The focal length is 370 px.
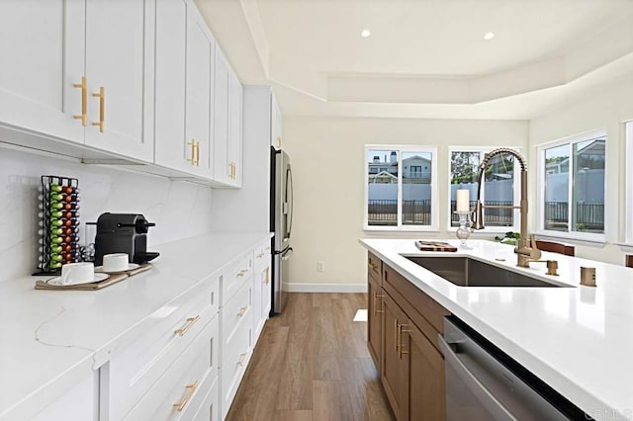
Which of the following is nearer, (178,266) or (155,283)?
(155,283)

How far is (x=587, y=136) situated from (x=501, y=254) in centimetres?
341

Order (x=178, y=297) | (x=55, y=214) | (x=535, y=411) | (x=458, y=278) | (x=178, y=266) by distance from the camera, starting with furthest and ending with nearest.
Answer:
(x=458, y=278), (x=178, y=266), (x=55, y=214), (x=178, y=297), (x=535, y=411)

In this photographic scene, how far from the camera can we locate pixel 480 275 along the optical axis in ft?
6.51

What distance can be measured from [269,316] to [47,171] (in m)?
2.92

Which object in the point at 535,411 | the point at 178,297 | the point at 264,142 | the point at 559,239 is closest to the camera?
the point at 535,411

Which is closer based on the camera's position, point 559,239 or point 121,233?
point 121,233

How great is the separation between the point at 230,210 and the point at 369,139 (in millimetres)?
2540

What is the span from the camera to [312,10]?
3053 mm

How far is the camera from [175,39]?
1.88 metres

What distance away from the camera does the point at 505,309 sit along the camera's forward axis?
0.92 meters

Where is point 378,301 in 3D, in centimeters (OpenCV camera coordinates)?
(41, 60, 241)

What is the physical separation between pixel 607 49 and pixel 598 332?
385 centimetres

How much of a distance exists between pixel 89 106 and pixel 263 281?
7.73ft

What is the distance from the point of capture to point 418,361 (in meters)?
1.46

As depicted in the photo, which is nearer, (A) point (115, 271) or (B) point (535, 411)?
(B) point (535, 411)

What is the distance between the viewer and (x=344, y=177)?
5305 mm

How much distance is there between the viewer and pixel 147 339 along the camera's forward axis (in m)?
0.95

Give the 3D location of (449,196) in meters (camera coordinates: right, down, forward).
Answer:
(1.98, -0.21, 5.44)

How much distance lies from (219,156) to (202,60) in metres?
0.71

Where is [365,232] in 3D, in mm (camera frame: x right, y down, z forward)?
(713, 324, 5328)

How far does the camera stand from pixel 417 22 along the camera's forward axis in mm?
3277

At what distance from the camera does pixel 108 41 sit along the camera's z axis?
1.27 meters
